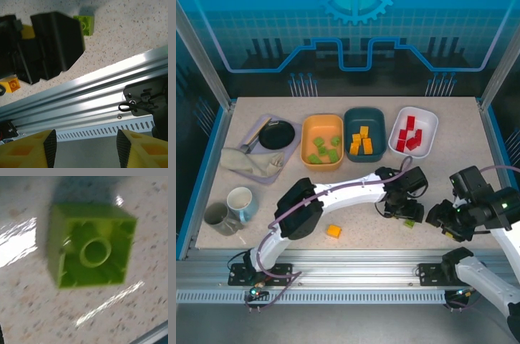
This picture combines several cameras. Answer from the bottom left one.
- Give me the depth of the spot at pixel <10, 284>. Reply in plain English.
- 14.1 centimeters or so.
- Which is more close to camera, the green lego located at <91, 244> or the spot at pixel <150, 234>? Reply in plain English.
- It looks like the green lego located at <91, 244> is nearer.
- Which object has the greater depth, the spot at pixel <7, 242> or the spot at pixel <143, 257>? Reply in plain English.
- My answer is the spot at pixel <143, 257>.
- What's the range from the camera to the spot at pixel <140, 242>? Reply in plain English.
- I'd estimate 15.6 centimeters.
